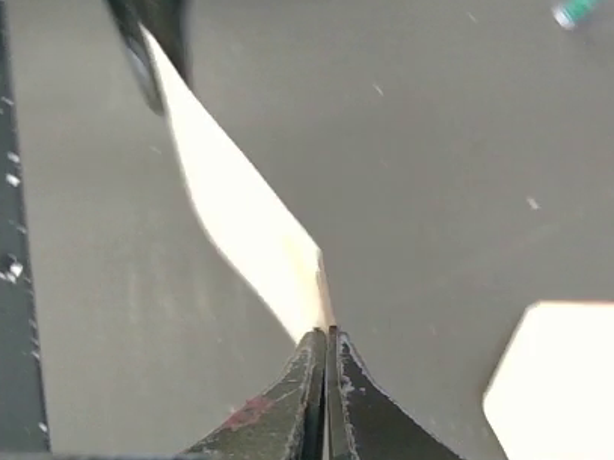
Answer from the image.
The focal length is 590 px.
How far from the camera would you say the spot at pixel column 519, row 150 is, in m? Looks like 0.494 m.
Give me the depth of the spot at pixel column 580, row 335. (Unit: m) Roughly 0.472 m from the viewpoint.
what is distance of the spot at pixel column 365, row 401 to the camera
(Unit: m) About 0.103 m from the camera.
Let me know the depth of the spot at pixel column 571, row 156. (Unit: m) About 0.497 m.
Estimate how far from the lens the spot at pixel column 454, row 234 is. (Unit: m) About 0.479 m from the camera.
Please report the distance between the lens and the spot at pixel column 581, row 385. (Unit: m) Approximately 0.466 m.
Tell me the distance from the camera to the spot at pixel column 415, row 136. (Unit: m) The depth is 0.489 m.
